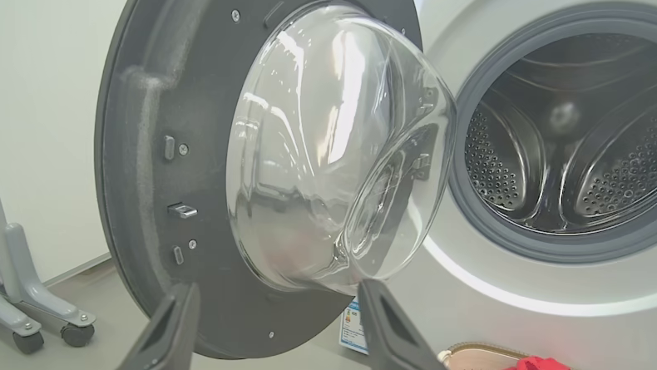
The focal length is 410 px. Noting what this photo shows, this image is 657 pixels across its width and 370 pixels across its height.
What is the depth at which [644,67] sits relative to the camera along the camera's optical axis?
0.516 metres

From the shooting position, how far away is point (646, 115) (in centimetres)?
53.4

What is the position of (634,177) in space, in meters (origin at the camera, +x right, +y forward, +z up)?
(0.380, 0.559, 0.007)

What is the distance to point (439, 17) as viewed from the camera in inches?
22.43

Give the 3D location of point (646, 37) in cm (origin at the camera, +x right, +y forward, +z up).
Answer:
(34.6, 50.8, 16.0)

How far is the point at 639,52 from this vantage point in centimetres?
51.4

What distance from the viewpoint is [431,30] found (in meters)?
0.572

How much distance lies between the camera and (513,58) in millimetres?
564

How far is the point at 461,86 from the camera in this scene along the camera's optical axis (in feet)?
1.950

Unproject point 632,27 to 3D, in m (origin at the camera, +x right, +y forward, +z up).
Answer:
(0.332, 0.510, 0.171)

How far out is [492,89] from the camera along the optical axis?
0.590 metres

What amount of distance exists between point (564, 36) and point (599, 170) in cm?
17.7

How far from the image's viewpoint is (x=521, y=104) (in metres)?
0.587
